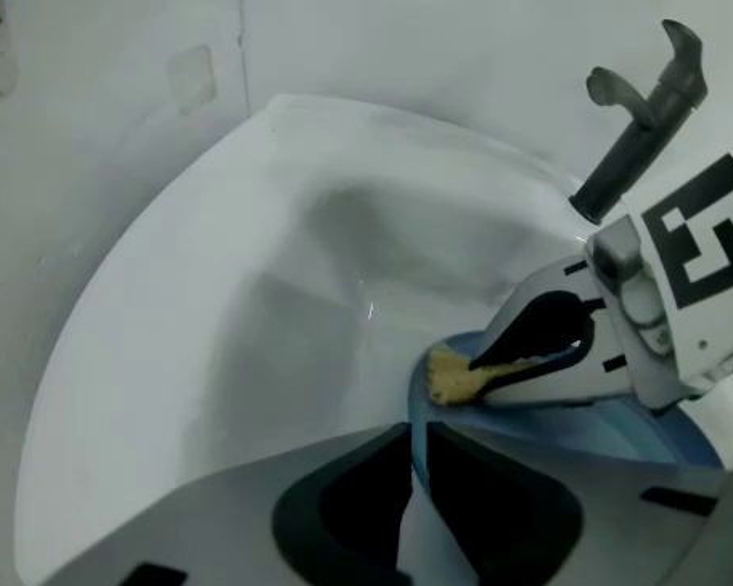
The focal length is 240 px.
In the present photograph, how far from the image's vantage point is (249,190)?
0.143 meters

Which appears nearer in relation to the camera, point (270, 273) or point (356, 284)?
point (270, 273)

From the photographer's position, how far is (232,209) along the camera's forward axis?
0.132m

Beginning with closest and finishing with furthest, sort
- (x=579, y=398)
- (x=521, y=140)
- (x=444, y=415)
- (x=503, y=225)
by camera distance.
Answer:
1. (x=579, y=398)
2. (x=444, y=415)
3. (x=503, y=225)
4. (x=521, y=140)

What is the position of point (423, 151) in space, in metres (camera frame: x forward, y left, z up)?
(0.195, -0.047, 0.126)

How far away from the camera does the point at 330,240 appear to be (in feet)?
0.570

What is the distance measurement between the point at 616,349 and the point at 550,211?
156 millimetres

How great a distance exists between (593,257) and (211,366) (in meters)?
0.201

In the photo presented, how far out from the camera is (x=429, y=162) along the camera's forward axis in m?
0.188

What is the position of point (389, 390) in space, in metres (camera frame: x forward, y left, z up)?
(0.195, -0.018, -0.083)

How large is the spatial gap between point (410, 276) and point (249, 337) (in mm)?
168

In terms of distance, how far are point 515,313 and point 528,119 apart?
225mm

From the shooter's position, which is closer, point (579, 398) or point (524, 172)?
point (579, 398)

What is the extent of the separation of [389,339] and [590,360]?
15.9 centimetres

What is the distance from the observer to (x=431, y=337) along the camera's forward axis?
0.741 feet

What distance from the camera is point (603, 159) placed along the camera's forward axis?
0.506 ft

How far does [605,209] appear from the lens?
175mm

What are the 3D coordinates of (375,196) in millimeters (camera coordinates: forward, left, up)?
(182, -5, 75)

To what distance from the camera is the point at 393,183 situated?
176 millimetres

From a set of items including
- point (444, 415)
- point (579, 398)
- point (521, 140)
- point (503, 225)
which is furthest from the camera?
point (521, 140)

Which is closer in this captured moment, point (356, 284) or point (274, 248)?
point (274, 248)

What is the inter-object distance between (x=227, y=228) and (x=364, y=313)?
0.134m

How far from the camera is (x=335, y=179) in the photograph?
0.543ft
